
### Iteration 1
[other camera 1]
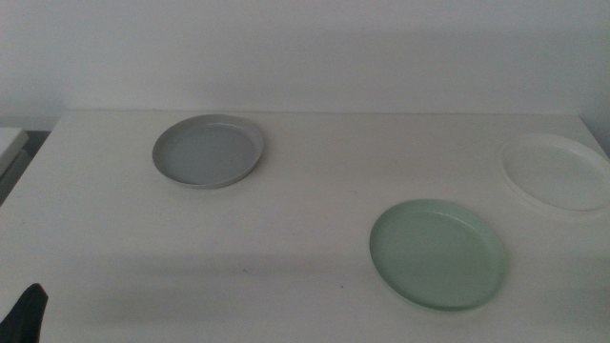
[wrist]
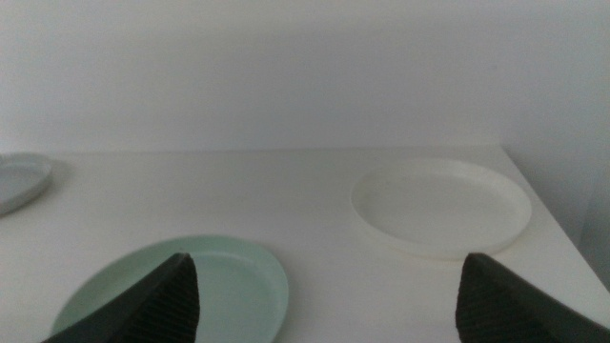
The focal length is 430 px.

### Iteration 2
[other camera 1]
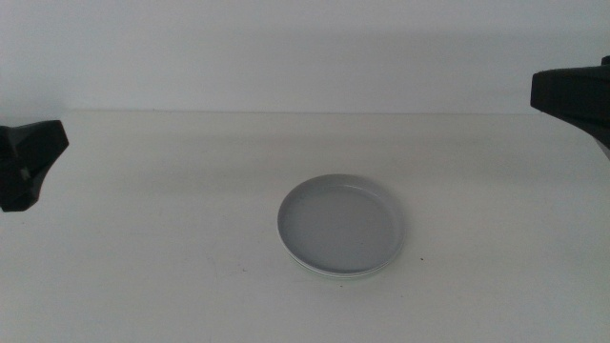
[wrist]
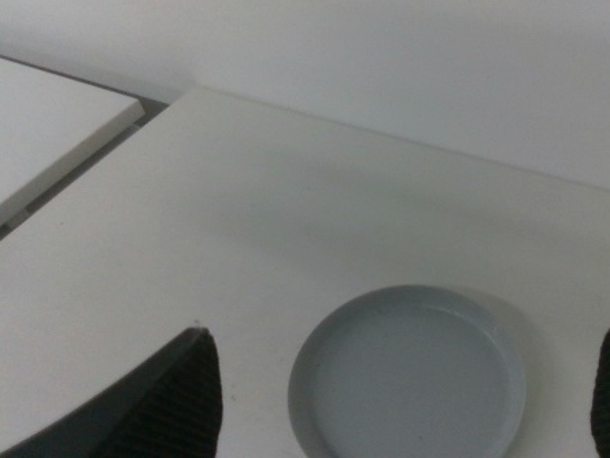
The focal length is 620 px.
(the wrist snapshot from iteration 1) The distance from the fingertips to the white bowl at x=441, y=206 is 407 mm.
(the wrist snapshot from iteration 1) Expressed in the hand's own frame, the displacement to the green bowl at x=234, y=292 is 70 mm to the left, 164 mm down and 223 mm forward.
